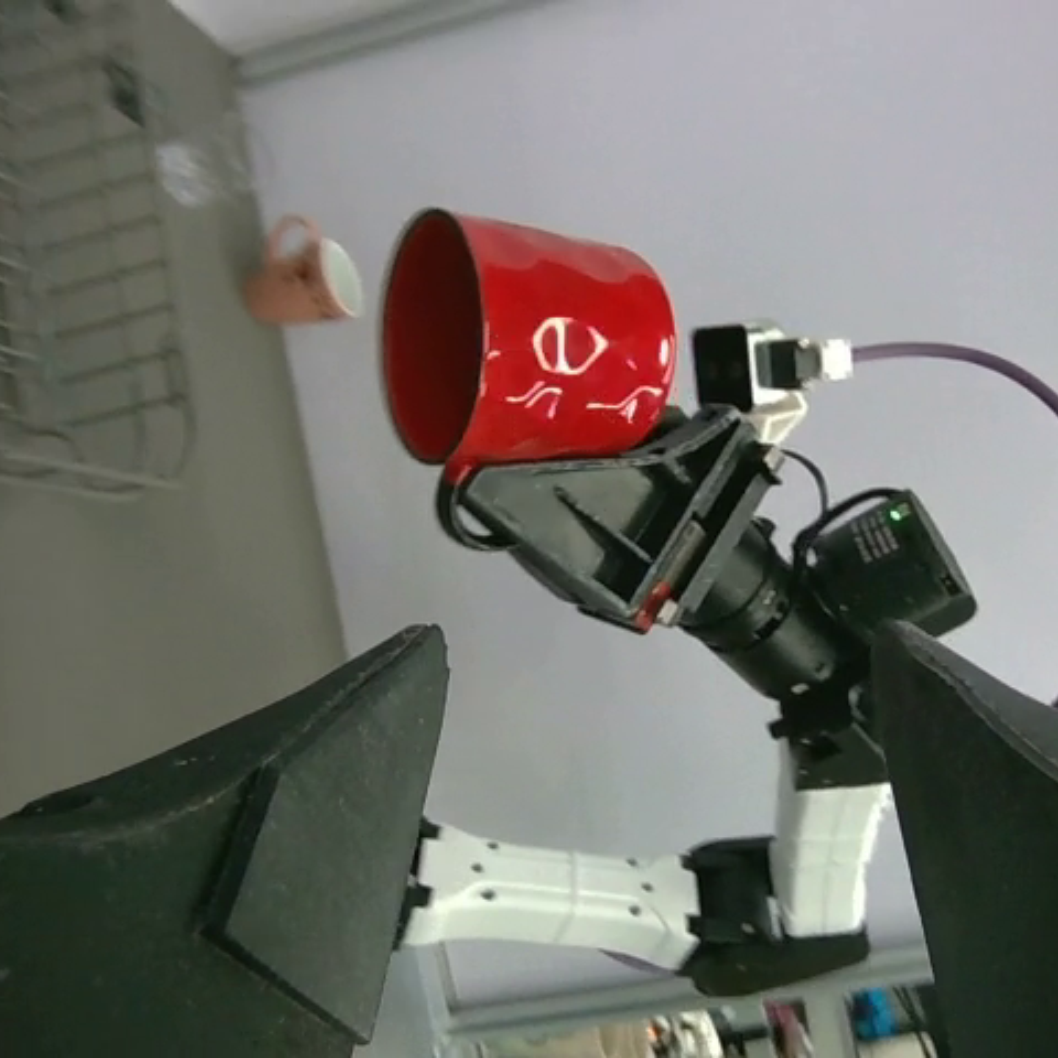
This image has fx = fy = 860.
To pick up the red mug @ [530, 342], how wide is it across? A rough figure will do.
4 inches

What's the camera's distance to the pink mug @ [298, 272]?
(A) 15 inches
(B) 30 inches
B

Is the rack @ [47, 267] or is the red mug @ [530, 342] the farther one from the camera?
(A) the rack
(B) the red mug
A

